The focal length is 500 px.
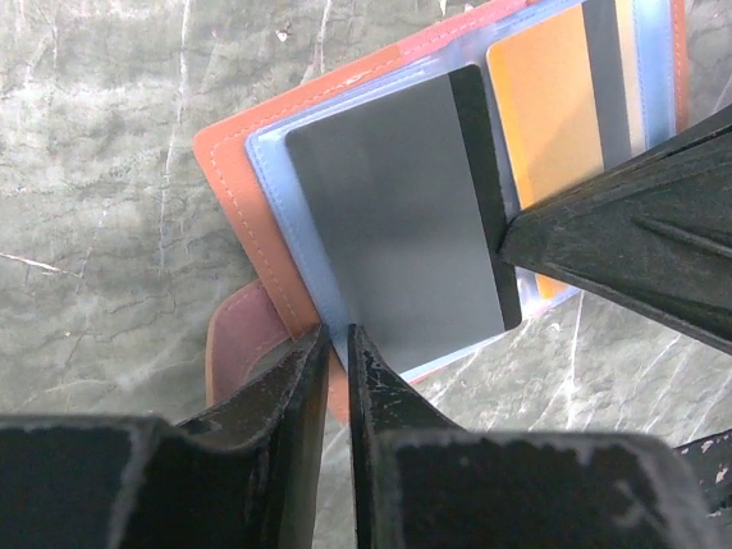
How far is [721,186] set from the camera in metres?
0.12

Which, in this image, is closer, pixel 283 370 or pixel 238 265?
pixel 283 370

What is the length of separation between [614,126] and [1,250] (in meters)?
0.18

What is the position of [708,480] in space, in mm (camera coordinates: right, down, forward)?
(211, 127, 308)

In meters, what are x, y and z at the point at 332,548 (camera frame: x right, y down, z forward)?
(-0.013, 0.106, 0.192)

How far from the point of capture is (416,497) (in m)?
0.03

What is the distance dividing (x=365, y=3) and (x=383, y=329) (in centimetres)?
9.0

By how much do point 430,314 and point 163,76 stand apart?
9.9cm

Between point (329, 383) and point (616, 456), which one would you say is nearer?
point (616, 456)

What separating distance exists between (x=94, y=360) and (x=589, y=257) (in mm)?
138

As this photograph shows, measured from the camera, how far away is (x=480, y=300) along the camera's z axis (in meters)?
0.16

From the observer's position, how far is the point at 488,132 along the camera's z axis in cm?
14.2

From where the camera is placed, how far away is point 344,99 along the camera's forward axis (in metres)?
0.13

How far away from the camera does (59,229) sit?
0.378 ft

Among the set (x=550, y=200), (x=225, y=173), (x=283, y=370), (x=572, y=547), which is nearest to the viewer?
(x=572, y=547)

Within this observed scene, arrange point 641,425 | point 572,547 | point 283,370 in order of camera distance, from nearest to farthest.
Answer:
1. point 572,547
2. point 283,370
3. point 641,425

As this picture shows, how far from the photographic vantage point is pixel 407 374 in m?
0.17

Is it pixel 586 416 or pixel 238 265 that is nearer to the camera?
pixel 238 265

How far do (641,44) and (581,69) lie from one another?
0.085 ft

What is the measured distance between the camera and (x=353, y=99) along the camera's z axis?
0.420 feet

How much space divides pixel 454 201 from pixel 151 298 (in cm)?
8.8

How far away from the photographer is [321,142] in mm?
127

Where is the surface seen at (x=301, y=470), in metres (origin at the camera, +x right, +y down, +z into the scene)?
(-0.011, 0.032, 0.081)
